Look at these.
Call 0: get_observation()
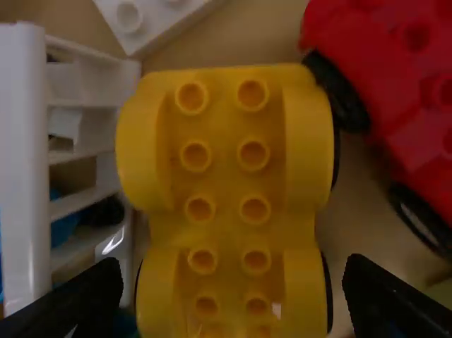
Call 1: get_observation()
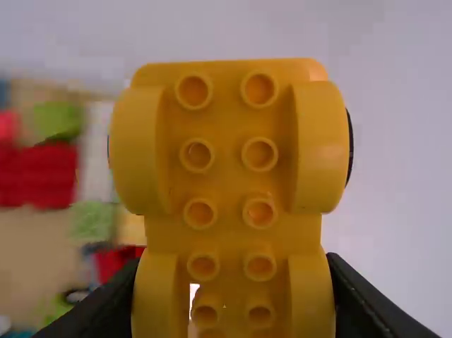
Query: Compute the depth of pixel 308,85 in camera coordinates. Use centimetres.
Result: 7.0
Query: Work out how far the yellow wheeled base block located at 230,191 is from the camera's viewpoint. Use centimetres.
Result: 7.7
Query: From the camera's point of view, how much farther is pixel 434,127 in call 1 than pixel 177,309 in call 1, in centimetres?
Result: 18.9
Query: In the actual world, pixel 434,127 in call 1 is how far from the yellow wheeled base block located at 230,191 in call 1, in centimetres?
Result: 28.0
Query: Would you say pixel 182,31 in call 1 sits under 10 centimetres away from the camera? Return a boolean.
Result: false
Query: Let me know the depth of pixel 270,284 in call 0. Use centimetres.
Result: 8.3
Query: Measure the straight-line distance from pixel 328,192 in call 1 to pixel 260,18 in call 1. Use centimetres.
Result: 26.1
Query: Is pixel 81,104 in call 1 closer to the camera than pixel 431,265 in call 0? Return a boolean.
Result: false
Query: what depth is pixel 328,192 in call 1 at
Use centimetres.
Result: 6.9
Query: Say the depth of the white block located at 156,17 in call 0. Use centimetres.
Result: 9.2
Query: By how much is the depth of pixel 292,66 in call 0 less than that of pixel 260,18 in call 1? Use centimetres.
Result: 19.7
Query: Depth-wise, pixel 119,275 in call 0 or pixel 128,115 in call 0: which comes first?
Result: pixel 128,115 in call 0
